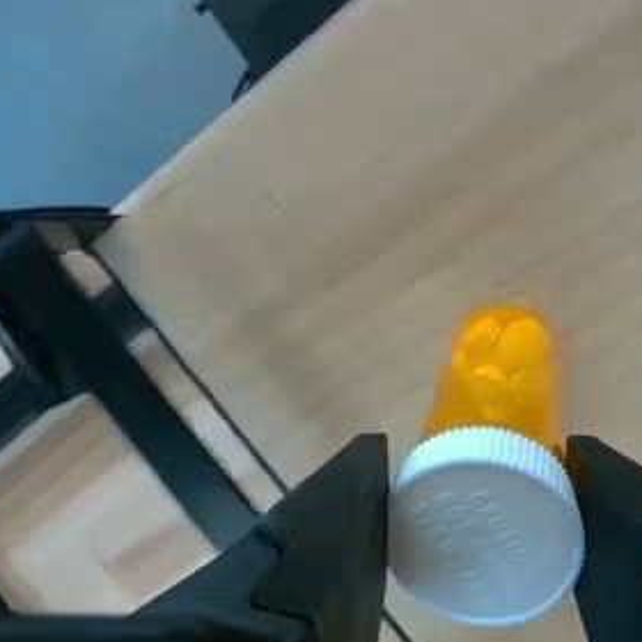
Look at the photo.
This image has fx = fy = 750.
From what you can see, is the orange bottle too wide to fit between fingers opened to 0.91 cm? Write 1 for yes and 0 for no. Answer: 1
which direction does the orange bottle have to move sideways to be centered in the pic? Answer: left
